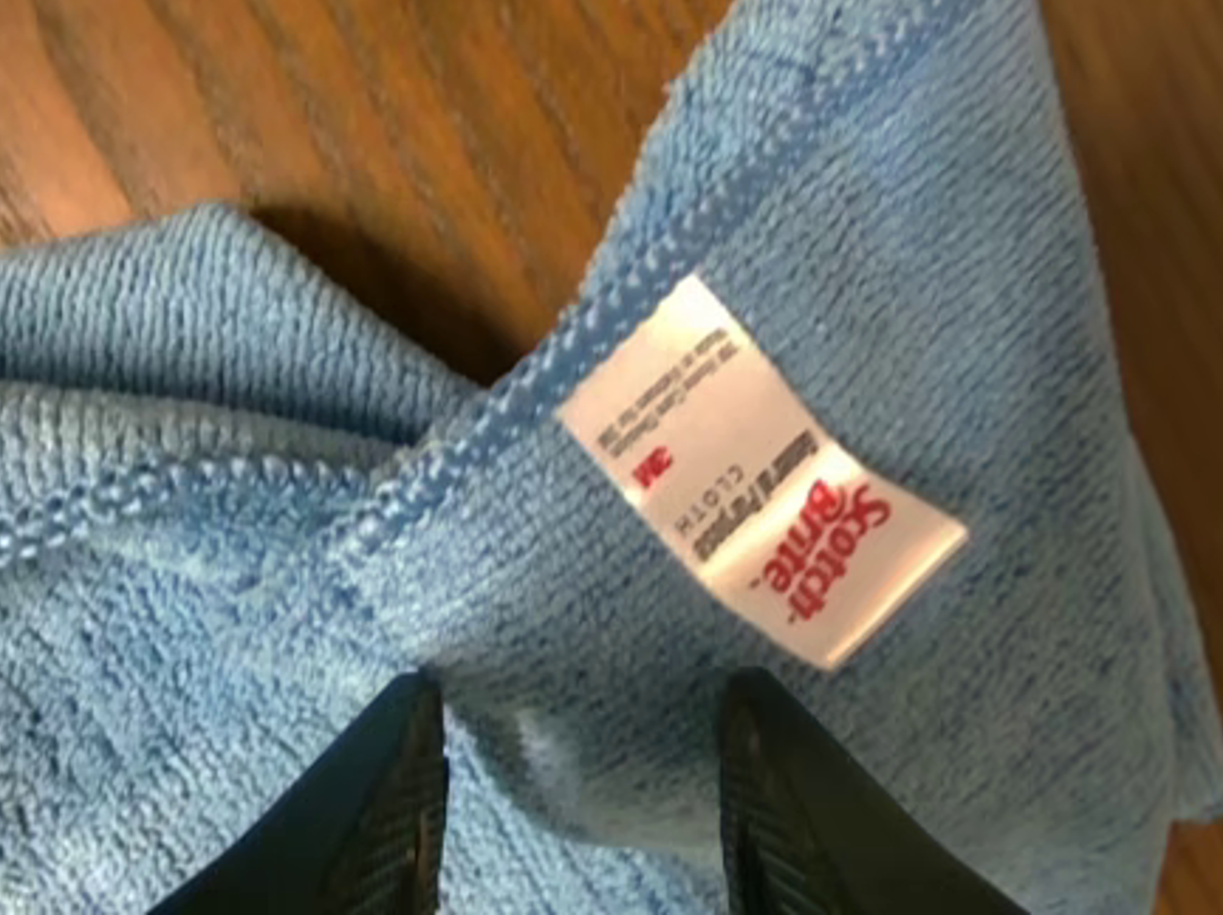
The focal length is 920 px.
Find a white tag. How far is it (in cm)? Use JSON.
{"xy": [809, 543], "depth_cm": 10.6}
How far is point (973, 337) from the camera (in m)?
0.109
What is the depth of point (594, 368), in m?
0.098
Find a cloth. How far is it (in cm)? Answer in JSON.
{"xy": [105, 504], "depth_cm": 11.6}
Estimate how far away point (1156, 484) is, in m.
0.149
